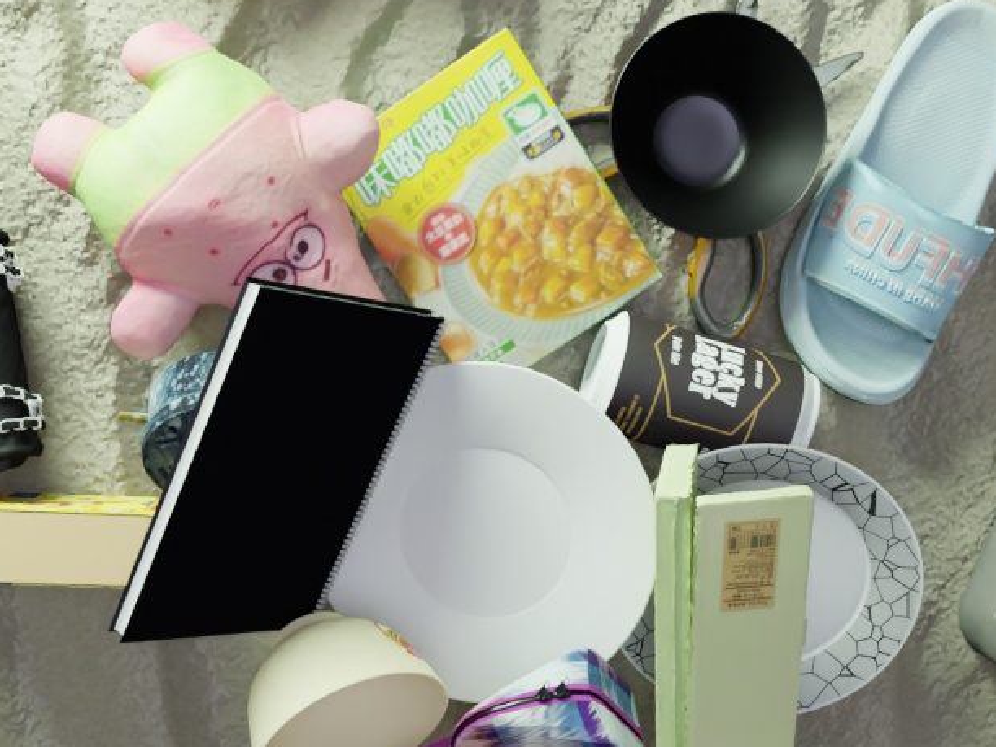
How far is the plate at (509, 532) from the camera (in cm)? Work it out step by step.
Opposite edges: (584, 399), (451, 698)
Actual size ≈ 19.4 cm
Apparent size = √((584 − 451)² + (698 − 399)²) = 327 px
Focal length ≈ 1490 px
Depth = focal length × actual size ÷ apparent size = 1490 × 19.4 ÷ 327 = 88.4 cm
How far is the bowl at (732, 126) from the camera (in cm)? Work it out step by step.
Opposite edges: (718, 12), (718, 240)
Actual size ≈ 13.0 cm
Apparent size = 240 − 12 = 228 px
Depth = focal length × actual size ÷ apparent size = 1490 × 13.0 ÷ 228 = 85.0 cm
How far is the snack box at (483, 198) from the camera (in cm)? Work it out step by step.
Opposite edges: (410, 93), (570, 341)
Actual size ≈ 17.2 cm
Apparent size = √((570 − 410)² + (341 − 93)²) = 295 px
Depth = focal length × actual size ÷ apparent size = 1490 × 17.2 ÷ 295 = 86.9 cm
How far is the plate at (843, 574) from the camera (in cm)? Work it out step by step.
Opposite edges: (742, 444), (650, 678)
Actual size ≈ 15.1 cm
Apparent size = √((742 − 650)² + (678 − 444)²) = 251 px
Depth = focal length × actual size ÷ apparent size = 1490 × 15.1 ÷ 251 = 89.6 cm
